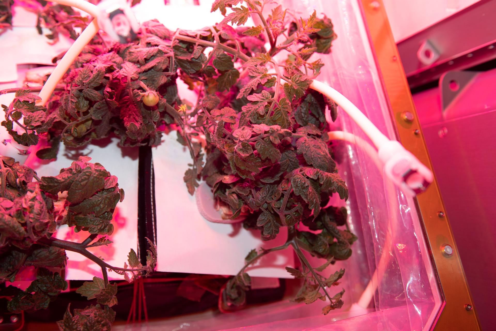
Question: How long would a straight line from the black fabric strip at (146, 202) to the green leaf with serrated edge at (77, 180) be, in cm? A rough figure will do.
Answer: 11 cm.

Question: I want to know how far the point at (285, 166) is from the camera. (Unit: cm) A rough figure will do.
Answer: 31 cm.

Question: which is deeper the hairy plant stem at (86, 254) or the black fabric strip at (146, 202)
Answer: The black fabric strip.

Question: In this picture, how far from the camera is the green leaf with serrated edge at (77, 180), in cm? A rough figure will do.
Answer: 27 cm.

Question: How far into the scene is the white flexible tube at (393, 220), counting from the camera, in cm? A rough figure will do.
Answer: 35 cm.

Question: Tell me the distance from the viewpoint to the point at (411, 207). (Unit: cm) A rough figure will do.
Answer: 35 cm.

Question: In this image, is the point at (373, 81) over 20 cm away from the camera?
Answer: Yes.

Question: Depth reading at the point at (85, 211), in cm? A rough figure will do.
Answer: 29 cm.

